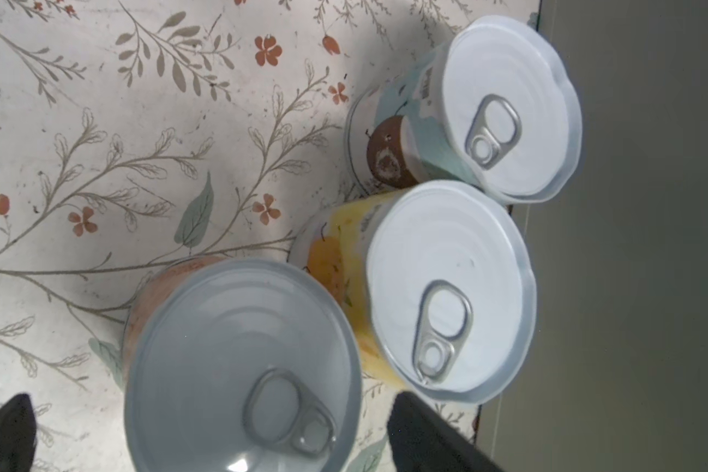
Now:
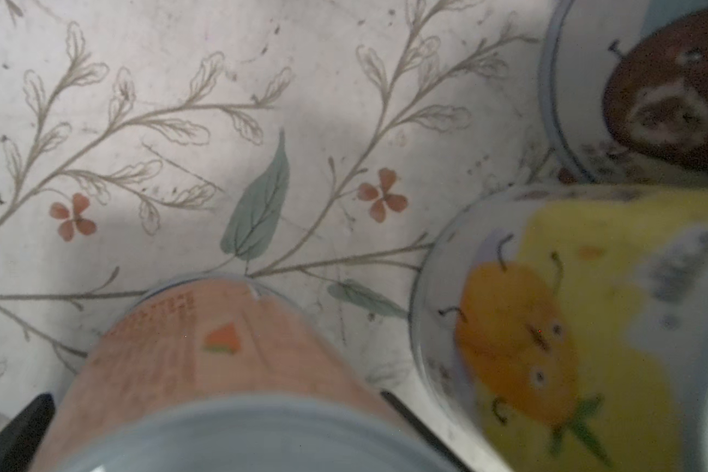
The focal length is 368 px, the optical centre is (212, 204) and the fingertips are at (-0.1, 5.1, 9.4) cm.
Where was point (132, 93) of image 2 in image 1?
[121, 148]
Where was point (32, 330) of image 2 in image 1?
[53, 294]
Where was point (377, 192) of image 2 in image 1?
[263, 207]
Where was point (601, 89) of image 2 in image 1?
[365, 152]
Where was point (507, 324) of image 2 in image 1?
[325, 267]
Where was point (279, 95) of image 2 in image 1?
[206, 152]
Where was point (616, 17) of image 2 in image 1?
[367, 118]
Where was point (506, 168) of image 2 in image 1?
[331, 194]
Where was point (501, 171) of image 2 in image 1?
[328, 196]
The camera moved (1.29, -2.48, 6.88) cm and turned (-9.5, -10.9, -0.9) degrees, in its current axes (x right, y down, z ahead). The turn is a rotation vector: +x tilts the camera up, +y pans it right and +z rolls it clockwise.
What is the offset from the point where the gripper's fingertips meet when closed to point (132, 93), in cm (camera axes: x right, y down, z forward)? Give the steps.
In image 1: (121, 148)
Lens distortion: small
With the camera's turn undone = (121, 148) rotated by (9.5, 10.9, 0.9) degrees = (192, 85)
Parallax in x = 192 - 132 = 60 px
Pixels from centre = 192 - 212 = -20 px
Depth = (focal length * move right - pixels from centre * move ahead) / parallax = (368 * 1.29 - (-20) * 6.88) / 60 = (474.72 - (-137.6)) / 60 = 612.32 / 60 = 10.2 cm
Right of the camera ≈ -2.2 cm
Down from the camera ≈ -2.9 cm
Offset = (right, down, depth) - fingertips = (-2.2, -2.9, 10.2) - (-0.1, 5.1, 9.4) = (-2.1, -8.0, 0.8) cm
Would the fingertips close on that exact spot? no
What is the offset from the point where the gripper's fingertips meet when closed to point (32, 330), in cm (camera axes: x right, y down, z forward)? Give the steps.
In image 1: (53, 294)
Lens distortion: small
With the camera's turn undone = (53, 294) rotated by (9.5, 10.9, 0.9) degrees = (133, 226)
Parallax in y = 226 - 330 = -104 px
Pixels from centre = 226 - 204 = 22 px
Depth = (focal length * move down - pixels from centre * move ahead) / parallax = (368 * (-2.48) - 22 * 6.88) / (-104) = (-912.64 - 151.36) / (-104) = -1064 / (-104) = 10.2 cm
Right of the camera ≈ -5.0 cm
Down from the camera ≈ 3.3 cm
Offset = (right, down, depth) - fingertips = (-5.0, 3.3, 10.2) - (-0.1, 5.1, 9.4) = (-4.9, -1.8, 0.8) cm
Would the fingertips close on that exact spot? no
